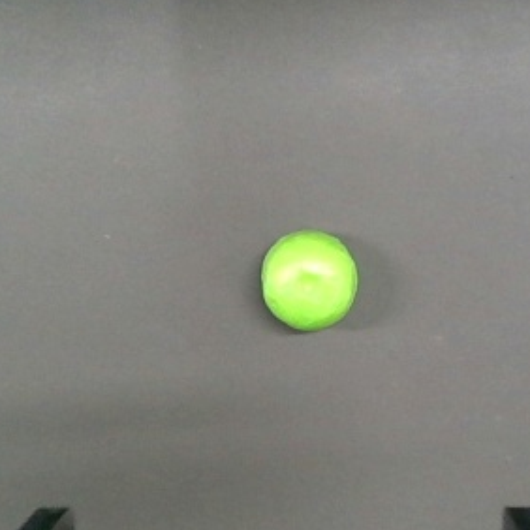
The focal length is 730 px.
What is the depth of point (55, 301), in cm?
62.2
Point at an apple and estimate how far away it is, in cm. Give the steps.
Position in the image: (309, 280)
Opposite edges: (309, 230), (309, 331)
Span in the image = 331 - 230 = 101 px
True span: about 7.8 cm
Distance from the camera = focal length * true span / span in the image = 730 * 7.8 / 101 = 56.4 cm
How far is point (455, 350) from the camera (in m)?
0.622
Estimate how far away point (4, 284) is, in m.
0.620
